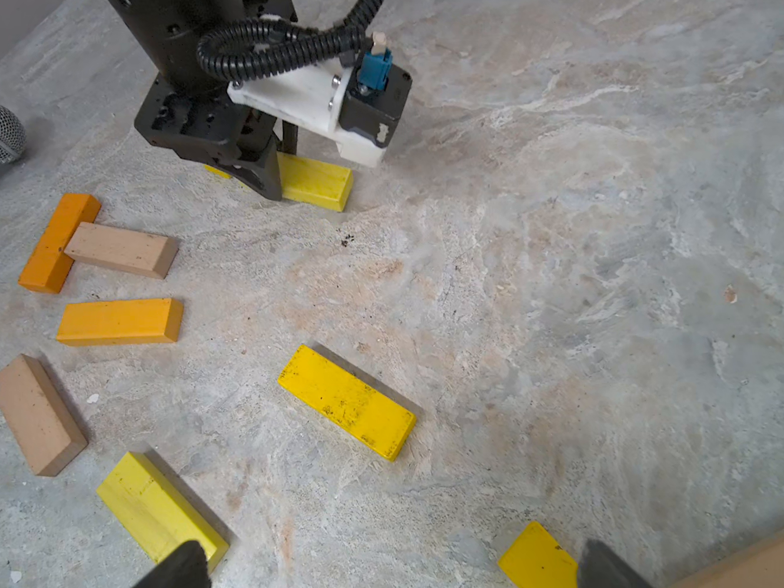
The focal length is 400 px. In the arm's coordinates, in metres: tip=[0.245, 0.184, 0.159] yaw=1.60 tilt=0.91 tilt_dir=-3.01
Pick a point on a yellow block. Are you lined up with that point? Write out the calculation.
Yellow block: pixel (314, 378)
Where the gripper would land if lowered vertically: (422, 543)
Offset right in the picture ≈ -0.067 m
Offset up in the picture ≈ 0.091 m
Picture right, in the arm's axes = (cos(yaw), sin(yaw)) = (cos(1.60), sin(1.60)) = (-0.029, 1.000)
Picture up, in the arm's axes = (-sin(yaw), cos(yaw)) = (-1.000, -0.029)
Move = offset right * picture right + offset up * picture up = -0.067 * (-0.029, 1.000) + 0.091 * (-1.000, -0.029) = (-0.089, -0.070) m
Target = tip + move = (0.245, 0.184) + (-0.089, -0.070) = (0.156, 0.114) m
Length of the move = sqrt((-0.089)^2 + (-0.070)^2) = 0.113 m
Lined up (within 0.02 m)? 0.113 >= 0.02, so no
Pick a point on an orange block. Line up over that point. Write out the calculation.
Orange block: pixel (47, 265)
Where the gripper would land if lowered vertically: (422, 543)
Offset right in the picture ≈ -0.308 m
Offset up in the picture ≈ 0.194 m
Picture right, in the arm's axes = (cos(yaw), sin(yaw)) = (cos(1.60), sin(1.60)) = (-0.029, 1.000)
Picture up, in the arm's axes = (-sin(yaw), cos(yaw)) = (-1.000, -0.029)
Move = offset right * picture right + offset up * picture up = -0.308 * (-0.029, 1.000) + 0.194 * (-1.000, -0.029) = (-0.185, -0.314) m
Target = tip + move = (0.245, 0.184) + (-0.185, -0.314) = (0.060, -0.130) m
Length of the move = sqrt((-0.185)^2 + (-0.314)^2) = 0.364 m
Lined up before the move (within 0.02 m)? 0.364 >= 0.02, so no
